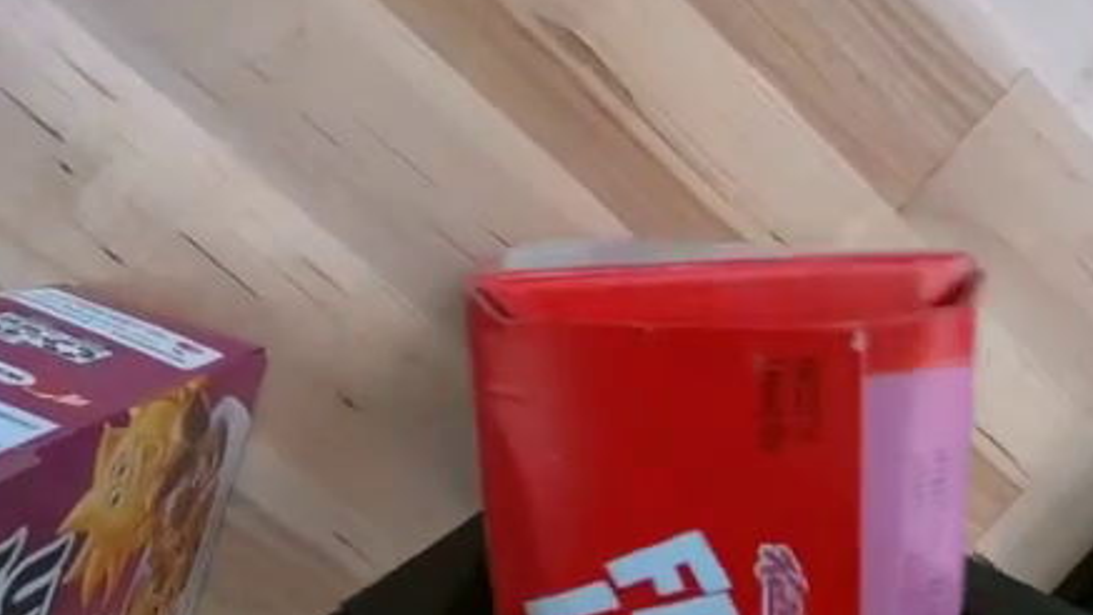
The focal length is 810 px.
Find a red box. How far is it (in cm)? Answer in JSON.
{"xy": [724, 401], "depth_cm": 6.4}
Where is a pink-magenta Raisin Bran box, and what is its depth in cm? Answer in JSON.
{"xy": [23, 421], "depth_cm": 9.8}
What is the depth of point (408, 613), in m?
0.07
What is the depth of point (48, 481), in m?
0.10
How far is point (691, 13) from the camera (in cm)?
17.5
